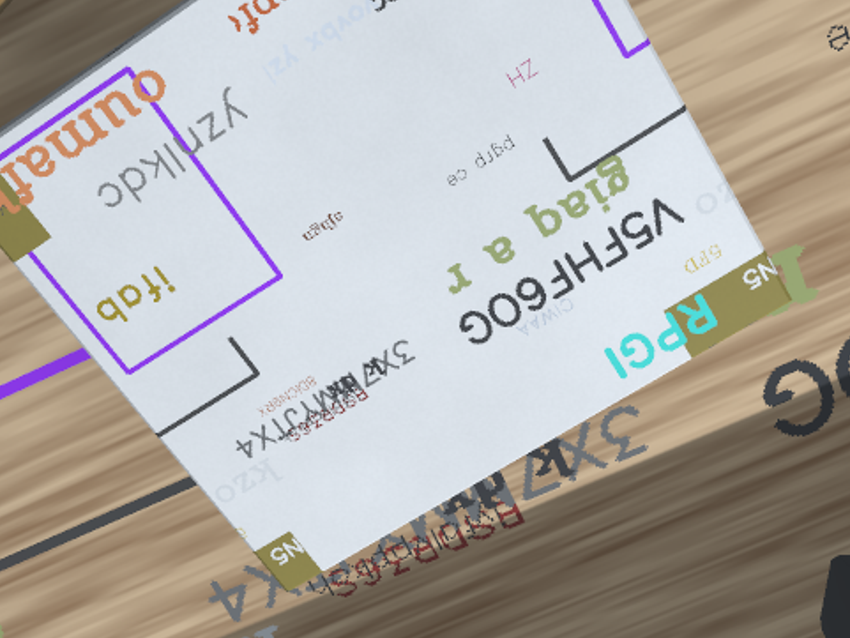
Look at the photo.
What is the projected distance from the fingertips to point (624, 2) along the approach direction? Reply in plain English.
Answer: The remaining forward travel before the fingers are even with point (624, 2) is 0.114 m.
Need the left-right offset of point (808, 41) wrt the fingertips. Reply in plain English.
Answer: To be in line with point (808, 41), the fingertips should slide 0.097 m to the right.
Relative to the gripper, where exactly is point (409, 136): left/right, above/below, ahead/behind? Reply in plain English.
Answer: Expressed in the hand's own frame, the displacement to point (409, 136) is 0.009 m to the right, 0.020 m up and 0.114 m forward.
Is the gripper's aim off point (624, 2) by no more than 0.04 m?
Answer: no
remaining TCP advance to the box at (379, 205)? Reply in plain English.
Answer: Looking down the gripper's axis, the fingertips are behind the box at (379, 205) by 0.114 m.
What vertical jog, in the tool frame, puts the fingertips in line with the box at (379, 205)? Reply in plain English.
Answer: Relative to where the jaws point in the wrist view, the box at (379, 205) is 0.006 m up.
